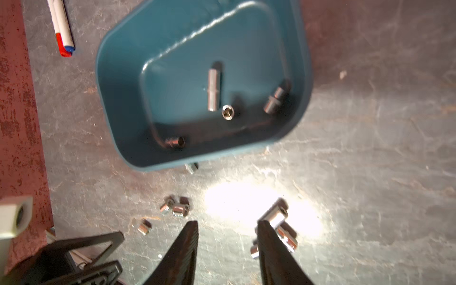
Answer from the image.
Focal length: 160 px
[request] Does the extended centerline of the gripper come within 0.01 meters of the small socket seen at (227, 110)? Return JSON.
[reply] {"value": false}
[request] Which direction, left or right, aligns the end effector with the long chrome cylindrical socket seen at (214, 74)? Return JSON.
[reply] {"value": "left"}
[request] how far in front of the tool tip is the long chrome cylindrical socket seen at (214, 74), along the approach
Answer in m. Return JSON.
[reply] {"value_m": 0.149}
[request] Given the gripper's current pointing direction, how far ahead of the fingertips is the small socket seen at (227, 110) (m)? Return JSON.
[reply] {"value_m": 0.126}
